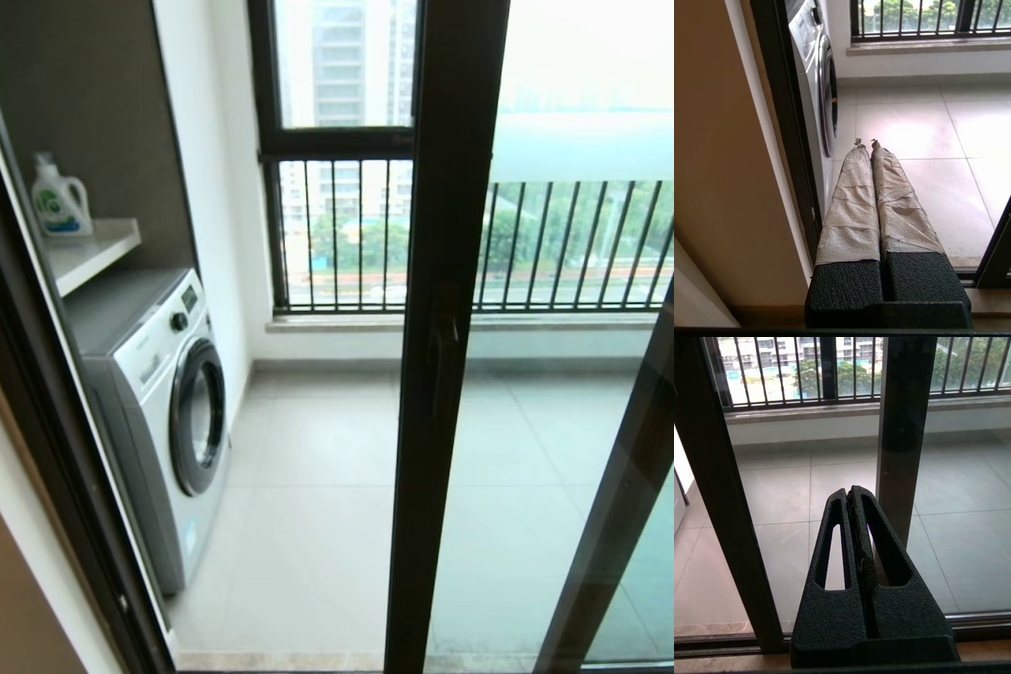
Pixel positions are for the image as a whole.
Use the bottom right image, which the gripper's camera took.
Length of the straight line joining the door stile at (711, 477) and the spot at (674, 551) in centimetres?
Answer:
109.2 cm
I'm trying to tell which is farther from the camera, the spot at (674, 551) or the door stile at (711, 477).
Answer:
The spot at (674, 551)
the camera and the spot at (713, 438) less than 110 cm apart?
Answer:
Yep
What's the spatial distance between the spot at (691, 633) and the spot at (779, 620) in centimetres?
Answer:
46.1 cm
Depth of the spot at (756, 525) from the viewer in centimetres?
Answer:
71.8 cm
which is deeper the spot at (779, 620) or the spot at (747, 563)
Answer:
The spot at (779, 620)
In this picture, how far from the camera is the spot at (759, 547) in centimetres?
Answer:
76.4 cm
